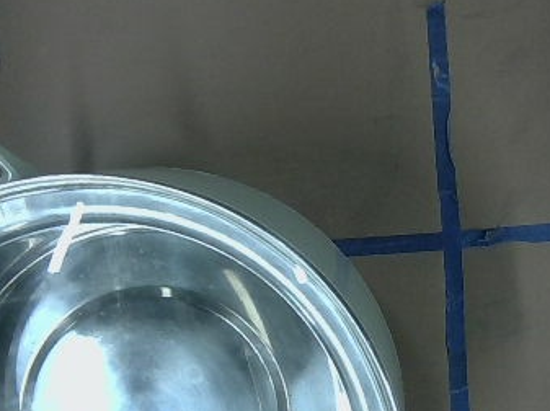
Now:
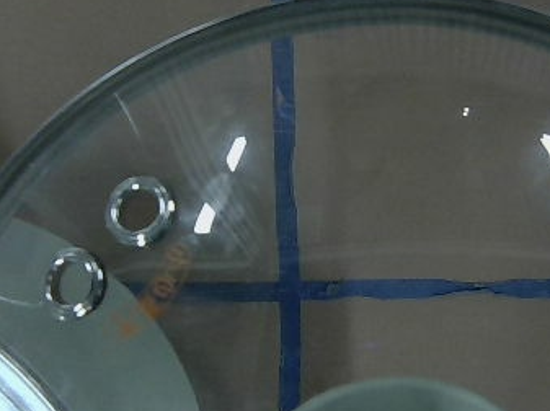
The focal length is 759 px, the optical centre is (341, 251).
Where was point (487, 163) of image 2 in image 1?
out of view
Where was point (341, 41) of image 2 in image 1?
[489, 18]
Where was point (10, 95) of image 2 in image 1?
[204, 83]
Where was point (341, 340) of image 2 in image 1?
[500, 281]
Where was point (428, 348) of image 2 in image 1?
out of view
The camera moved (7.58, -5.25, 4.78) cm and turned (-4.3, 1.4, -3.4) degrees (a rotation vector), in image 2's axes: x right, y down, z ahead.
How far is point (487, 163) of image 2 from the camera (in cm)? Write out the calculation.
In image 1: out of view, so can't triangulate
Depth by eye: about 35.4 cm
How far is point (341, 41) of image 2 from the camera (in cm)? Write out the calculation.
In image 1: (489, 18)
Lens distortion: small
With the camera's turn undone = (489, 18) rotated by (4.3, -1.4, 3.4) degrees = (489, -36)
Parallax in x = 489 - 341 = 148 px
Pixels from centre = 489 - 341 = 148 px
Depth = (focal length * move right - pixels from centre * move ahead) / parallax = (759 * 7.58 - 148 * 4.78) / 148 = (5753.22 - 707.44) / 148 = 5045.78 / 148 = 34.1 cm
